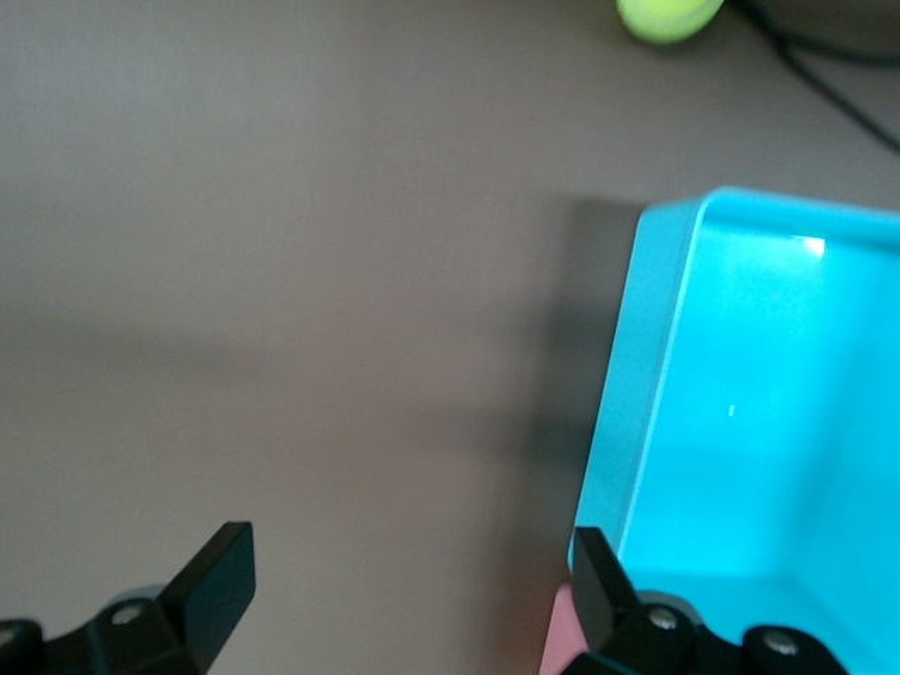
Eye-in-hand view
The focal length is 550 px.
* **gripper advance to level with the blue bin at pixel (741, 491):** 28.8 cm
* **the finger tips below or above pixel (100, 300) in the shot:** below
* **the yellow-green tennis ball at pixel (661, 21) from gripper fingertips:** 32.9 cm
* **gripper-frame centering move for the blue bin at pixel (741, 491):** 26.1 cm right, 10.5 cm down
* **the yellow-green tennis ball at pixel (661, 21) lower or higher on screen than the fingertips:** higher
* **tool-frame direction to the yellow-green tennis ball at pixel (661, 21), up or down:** up
